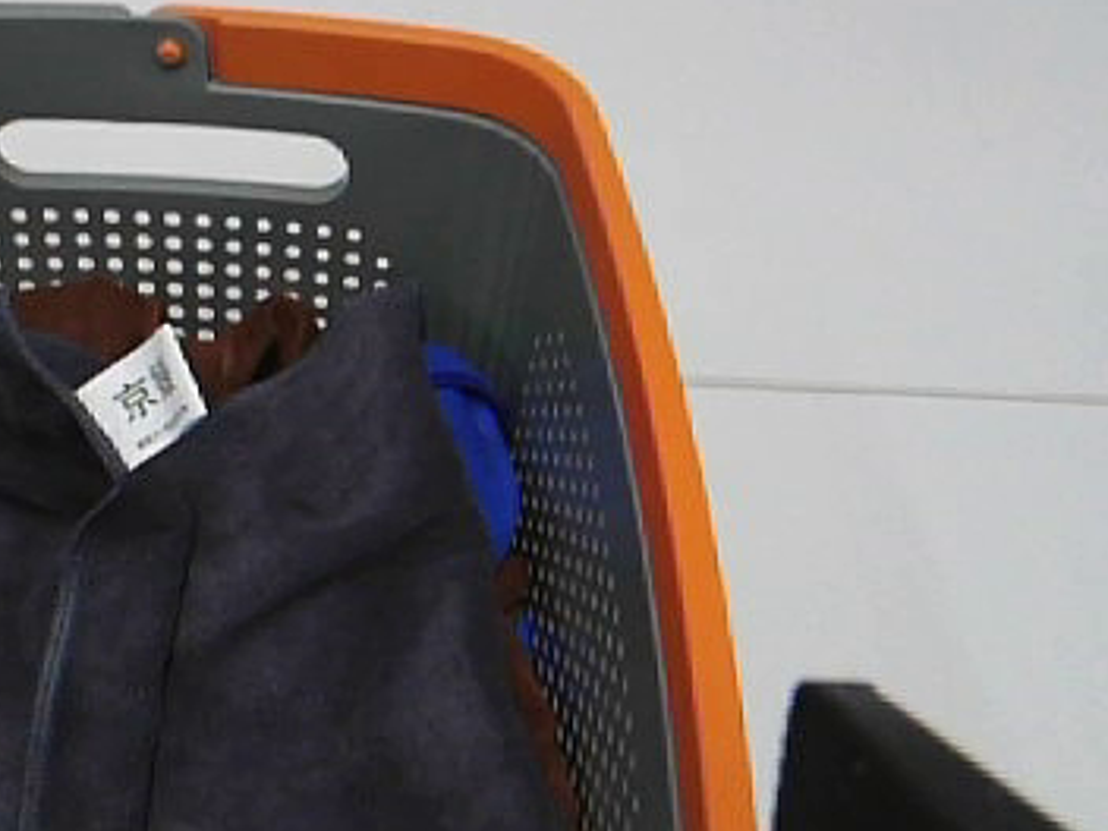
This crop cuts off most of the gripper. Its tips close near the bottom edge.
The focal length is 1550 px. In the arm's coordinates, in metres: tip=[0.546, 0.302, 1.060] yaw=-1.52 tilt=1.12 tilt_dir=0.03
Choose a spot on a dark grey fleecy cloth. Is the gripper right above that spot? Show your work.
Dark grey fleecy cloth: pixel (259, 775)
Spot straight below the gripper: below the image
Error right in the image ≈ -0.002 m
Error up in the image ≈ 0.155 m
Image right, in the arm's axes = (cos(yaw), sin(yaw)) = (cos(-1.52), sin(-1.52)) = (0.051, -0.999)
Image up, in the arm's axes = (-sin(yaw), cos(yaw)) = (0.999, 0.051)
Move = error right · image right + error up · image up = -0.002 · (0.051, -0.999) + 0.155 · (0.999, 0.051) = (0.155, 0.010) m
New position = tip + move = (0.546, 0.302) + (0.155, 0.010) = (0.701, 0.312) m
Length of the move = √(0.155² + 0.010²) = 0.155 m
Lined up (within 0.02 m)? 0.155 ≥ 0.02, so no
